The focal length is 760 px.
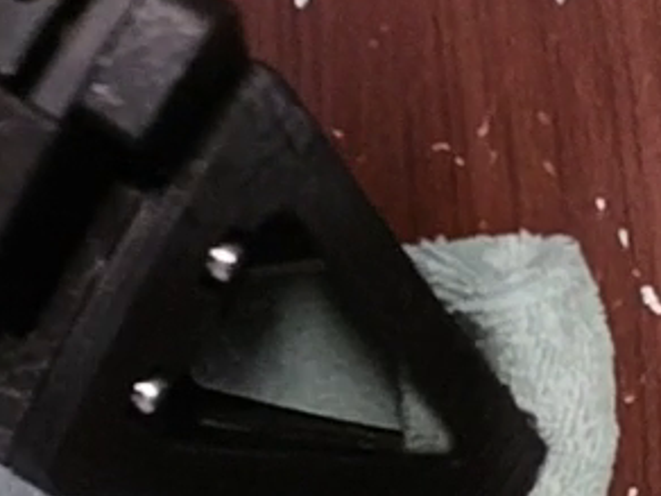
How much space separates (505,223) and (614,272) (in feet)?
0.077

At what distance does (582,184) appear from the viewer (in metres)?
0.139

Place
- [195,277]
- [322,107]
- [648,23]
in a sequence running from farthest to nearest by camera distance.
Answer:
[322,107] > [648,23] > [195,277]

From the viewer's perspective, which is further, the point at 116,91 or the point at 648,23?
the point at 648,23

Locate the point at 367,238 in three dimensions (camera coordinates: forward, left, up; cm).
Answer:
(10.4, -0.5, 0.1)

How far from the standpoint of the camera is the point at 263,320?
0.512ft

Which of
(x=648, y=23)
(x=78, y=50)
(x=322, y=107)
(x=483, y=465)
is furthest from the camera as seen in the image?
(x=322, y=107)

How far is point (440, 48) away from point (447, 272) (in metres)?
0.052

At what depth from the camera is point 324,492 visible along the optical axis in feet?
0.360

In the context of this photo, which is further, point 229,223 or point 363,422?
point 363,422

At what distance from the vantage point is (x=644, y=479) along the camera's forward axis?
0.122 meters

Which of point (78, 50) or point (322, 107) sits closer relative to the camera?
point (78, 50)

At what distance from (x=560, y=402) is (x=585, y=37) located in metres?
0.073

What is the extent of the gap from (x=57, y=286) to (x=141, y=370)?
1.5cm

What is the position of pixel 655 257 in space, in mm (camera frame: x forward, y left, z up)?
(129, -59, -1)

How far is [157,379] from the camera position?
0.099 metres

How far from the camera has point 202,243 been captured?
96mm

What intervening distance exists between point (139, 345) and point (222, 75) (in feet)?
0.115

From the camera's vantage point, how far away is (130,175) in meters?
0.094

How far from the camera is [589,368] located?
0.128 metres

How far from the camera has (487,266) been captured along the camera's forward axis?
138 millimetres

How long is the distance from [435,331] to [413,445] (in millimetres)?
25

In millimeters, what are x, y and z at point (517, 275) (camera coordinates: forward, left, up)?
(135, -34, -5)
